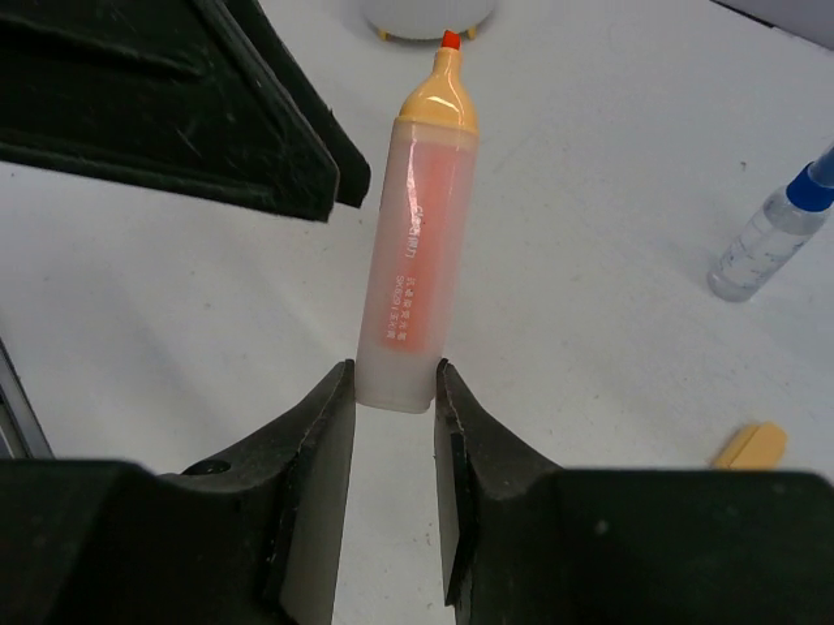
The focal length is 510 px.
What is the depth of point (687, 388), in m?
0.323
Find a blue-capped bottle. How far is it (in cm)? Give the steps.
Location: (798, 208)
Edge pixels: (762, 207), (802, 247)
Apparent size = sqrt((802 - 762)^2 + (247 - 207)^2) = 57 px
Real size ≈ 3.2 cm
Distance = focal length * real size / apparent size = 510 * 3.2 / 57 = 28.6 cm
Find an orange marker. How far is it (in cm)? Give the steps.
Location: (430, 172)
Edge pixels: (391, 409), (452, 32)
Apparent size = sqrt((452 - 391)^2 + (409 - 32)^2) = 382 px
Real size ≈ 10.2 cm
Distance = focal length * real size / apparent size = 510 * 10.2 / 382 = 13.6 cm
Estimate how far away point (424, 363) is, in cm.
13.7
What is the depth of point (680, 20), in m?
0.499
